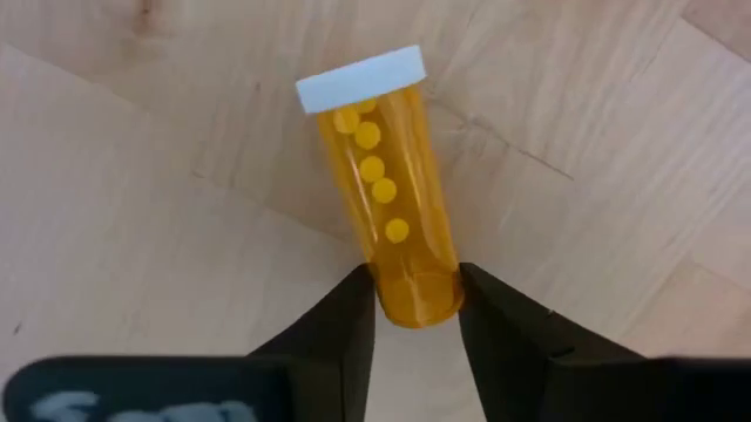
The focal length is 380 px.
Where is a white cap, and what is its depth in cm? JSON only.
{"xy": [387, 72], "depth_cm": 7.5}
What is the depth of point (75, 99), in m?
0.089
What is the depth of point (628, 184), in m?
0.108
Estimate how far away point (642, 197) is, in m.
0.110
